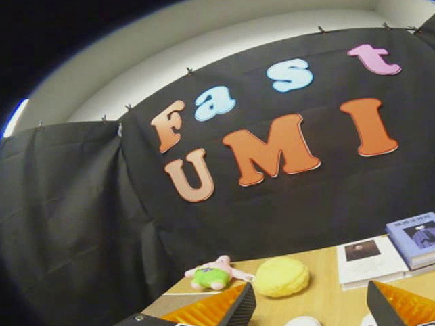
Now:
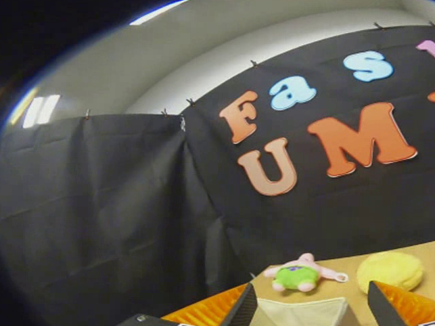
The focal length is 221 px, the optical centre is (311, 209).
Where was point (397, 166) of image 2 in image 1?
[302, 175]
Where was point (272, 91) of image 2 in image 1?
[197, 101]
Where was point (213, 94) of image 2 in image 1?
[149, 101]
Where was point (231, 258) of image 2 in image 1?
[165, 258]
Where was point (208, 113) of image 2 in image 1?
[141, 120]
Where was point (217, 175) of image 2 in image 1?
[147, 181]
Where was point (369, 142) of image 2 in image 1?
[276, 153]
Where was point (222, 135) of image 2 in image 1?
[152, 143]
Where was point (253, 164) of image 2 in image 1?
[177, 172]
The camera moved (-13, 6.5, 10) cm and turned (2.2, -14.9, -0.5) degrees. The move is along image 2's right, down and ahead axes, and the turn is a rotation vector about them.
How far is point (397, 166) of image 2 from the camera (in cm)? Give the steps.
Match in image 1: (302, 175)
Lens distortion: too large to triangulate
Depth ≈ 78.4 cm
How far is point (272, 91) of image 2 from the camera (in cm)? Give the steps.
Match in image 1: (197, 101)
Lens distortion: too large to triangulate
Depth ≈ 89.6 cm
